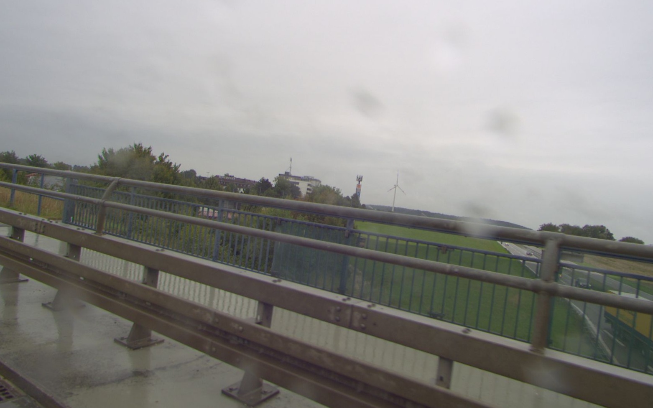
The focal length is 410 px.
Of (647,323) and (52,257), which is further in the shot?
(52,257)

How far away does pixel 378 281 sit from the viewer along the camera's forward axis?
5352 millimetres

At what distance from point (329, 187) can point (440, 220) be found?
52426 millimetres

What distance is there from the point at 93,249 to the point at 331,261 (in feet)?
9.57

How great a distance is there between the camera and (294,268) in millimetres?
6025

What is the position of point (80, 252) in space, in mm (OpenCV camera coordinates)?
(-2599, 497, 4325)

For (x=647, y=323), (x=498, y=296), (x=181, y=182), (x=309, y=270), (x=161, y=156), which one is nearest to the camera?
(x=647, y=323)

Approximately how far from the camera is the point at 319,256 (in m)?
5.85

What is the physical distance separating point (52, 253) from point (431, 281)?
245 inches

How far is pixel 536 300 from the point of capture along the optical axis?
14.4ft

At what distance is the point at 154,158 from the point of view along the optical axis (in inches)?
2084

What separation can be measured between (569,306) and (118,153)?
50.6 metres

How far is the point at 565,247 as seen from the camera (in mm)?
70156

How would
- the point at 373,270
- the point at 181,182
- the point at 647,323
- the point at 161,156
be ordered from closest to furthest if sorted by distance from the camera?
the point at 647,323 → the point at 373,270 → the point at 181,182 → the point at 161,156

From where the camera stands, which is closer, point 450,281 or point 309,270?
point 450,281

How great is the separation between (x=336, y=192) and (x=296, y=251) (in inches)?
1878

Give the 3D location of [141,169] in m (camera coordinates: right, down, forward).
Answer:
(-18.91, -3.33, 42.11)

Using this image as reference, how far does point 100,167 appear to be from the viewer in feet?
172

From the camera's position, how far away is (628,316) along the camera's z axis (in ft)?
12.8

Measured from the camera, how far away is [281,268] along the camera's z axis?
20.0ft

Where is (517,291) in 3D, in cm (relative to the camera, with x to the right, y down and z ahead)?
(207, 92, 445)

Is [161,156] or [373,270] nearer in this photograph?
[373,270]

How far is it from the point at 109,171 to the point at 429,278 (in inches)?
1887
